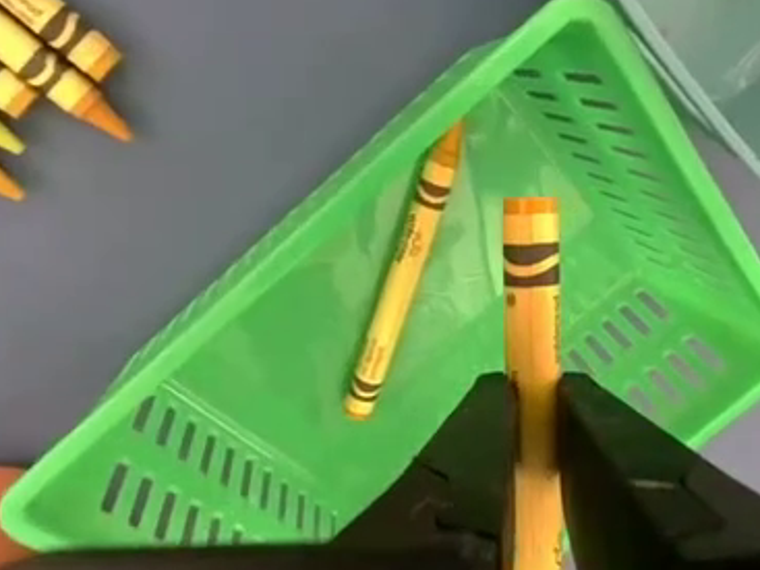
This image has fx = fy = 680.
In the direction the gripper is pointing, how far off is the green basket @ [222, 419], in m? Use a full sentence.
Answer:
In the gripper's forward direction, the gap from the tips to the green basket @ [222, 419] measures 0.074m.
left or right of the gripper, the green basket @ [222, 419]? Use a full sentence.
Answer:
The lateral correction needed for the green basket @ [222, 419] is to the left.
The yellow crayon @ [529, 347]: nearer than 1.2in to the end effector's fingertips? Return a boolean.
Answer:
True
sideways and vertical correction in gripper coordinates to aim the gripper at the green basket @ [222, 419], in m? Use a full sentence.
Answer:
The sideways and vertical offset from the gripper's axis to the green basket @ [222, 419] is 0.083m left and 0.043m down.
